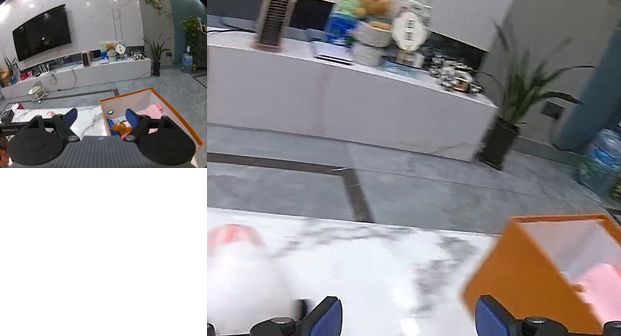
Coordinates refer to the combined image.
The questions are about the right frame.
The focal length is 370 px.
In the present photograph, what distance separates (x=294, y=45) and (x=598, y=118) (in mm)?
1909

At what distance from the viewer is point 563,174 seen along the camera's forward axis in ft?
7.216

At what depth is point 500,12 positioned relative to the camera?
164.8 cm

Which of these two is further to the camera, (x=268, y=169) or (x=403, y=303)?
(x=268, y=169)

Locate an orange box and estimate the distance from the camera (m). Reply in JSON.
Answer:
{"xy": [513, 271], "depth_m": 0.337}

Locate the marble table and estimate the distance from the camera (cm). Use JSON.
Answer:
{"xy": [409, 282], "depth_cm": 38.8}

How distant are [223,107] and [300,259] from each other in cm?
107.6

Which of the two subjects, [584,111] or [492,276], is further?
[584,111]

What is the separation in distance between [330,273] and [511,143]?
1551mm

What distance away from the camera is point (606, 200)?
2174mm

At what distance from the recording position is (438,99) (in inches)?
59.58

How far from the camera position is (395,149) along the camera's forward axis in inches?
62.34

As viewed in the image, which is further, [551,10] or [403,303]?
[551,10]

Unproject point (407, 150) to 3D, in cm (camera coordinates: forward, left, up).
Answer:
(160.5, 2.9, 7.6)

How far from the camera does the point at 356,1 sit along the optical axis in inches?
54.37

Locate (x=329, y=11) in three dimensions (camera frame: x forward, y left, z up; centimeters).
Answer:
(142.6, 34.2, 65.6)

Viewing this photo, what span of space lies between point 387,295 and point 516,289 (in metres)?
0.129

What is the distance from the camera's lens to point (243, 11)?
1294 millimetres

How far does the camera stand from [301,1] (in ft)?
4.488
